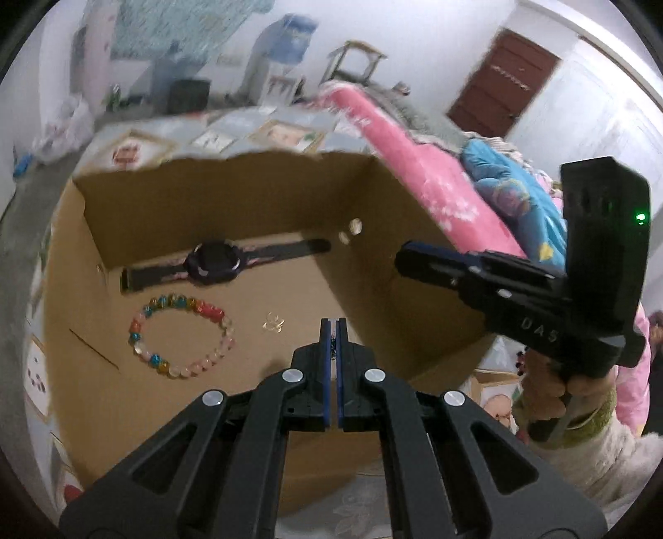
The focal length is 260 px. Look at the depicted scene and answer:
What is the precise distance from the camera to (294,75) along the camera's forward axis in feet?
4.588

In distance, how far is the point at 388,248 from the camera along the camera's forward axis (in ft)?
0.892

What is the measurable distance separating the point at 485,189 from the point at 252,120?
62.2 centimetres

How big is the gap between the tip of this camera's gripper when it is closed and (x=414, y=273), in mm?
58

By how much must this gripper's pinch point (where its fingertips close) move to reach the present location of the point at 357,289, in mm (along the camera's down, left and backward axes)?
(-7, -27, -155)

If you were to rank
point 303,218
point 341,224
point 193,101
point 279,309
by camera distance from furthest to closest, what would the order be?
point 193,101 → point 341,224 → point 303,218 → point 279,309

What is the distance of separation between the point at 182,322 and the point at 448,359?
9.57 inches

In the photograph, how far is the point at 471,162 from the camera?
750 millimetres

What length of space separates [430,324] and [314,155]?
0.664 feet

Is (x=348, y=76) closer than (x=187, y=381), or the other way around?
(x=187, y=381)

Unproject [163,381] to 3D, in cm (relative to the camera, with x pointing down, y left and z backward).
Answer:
(9.3, 13.4, -15.2)

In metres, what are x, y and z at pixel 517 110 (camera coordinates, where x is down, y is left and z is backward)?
(-1.609, -1.916, -1.760)

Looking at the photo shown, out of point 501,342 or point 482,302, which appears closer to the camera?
point 482,302

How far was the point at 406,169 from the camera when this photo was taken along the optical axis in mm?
494

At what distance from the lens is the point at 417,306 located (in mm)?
256

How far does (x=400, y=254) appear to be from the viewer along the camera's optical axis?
0.150m

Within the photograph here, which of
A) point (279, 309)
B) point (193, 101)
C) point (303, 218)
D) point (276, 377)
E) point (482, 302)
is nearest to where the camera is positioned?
point (276, 377)

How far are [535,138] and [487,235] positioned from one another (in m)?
2.429

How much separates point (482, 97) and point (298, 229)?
3.045 metres

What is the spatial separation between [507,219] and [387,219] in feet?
1.791

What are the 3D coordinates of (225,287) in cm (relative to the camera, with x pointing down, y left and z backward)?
(2.2, 10.1, -22.3)

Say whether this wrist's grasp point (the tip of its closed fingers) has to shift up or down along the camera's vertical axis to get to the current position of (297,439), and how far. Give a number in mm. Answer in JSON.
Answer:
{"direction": "down", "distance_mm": 106}

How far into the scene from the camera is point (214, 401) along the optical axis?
61 millimetres

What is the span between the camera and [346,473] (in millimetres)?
88

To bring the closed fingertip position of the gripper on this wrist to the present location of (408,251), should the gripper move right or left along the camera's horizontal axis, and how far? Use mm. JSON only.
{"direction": "right", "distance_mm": 45}

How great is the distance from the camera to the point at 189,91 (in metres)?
1.011

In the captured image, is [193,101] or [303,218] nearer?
[303,218]
